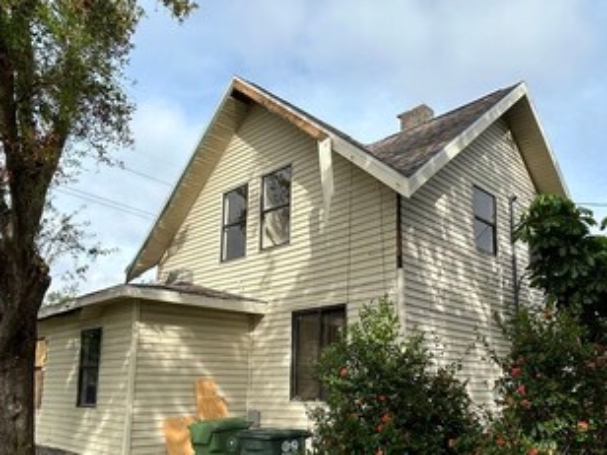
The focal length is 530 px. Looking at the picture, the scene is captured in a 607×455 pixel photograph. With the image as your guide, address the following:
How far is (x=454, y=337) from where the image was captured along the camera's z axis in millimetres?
8575

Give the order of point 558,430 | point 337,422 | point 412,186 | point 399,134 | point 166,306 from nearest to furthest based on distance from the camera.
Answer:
point 558,430 < point 337,422 < point 412,186 < point 166,306 < point 399,134

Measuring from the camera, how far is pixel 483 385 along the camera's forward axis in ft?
29.5

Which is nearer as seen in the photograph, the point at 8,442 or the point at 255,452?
the point at 255,452

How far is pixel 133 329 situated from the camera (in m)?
8.82

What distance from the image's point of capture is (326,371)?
6338 mm

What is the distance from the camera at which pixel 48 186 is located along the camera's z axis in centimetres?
881

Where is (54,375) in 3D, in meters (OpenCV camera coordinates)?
(-5.26, 3.23, 11.27)

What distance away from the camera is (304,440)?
287 inches

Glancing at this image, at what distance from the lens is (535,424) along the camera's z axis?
14.0 ft

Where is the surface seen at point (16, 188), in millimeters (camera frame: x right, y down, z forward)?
(-4208, -500, 8257)

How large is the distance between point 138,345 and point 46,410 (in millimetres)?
4175

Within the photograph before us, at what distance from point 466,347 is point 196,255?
6.05 meters

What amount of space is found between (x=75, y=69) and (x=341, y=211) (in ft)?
15.1

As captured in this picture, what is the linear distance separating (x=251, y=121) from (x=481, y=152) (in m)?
4.67

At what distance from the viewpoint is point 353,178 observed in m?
9.04

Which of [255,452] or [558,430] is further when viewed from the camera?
[255,452]

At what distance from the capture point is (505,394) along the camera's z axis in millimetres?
4533

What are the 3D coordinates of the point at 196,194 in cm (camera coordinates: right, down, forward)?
(-234, -64, 1216)

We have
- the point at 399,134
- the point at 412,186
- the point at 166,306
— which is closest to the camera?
the point at 412,186

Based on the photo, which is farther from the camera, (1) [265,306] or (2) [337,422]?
(1) [265,306]

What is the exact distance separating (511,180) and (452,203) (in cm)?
261

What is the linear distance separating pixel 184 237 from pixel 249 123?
2.96 meters
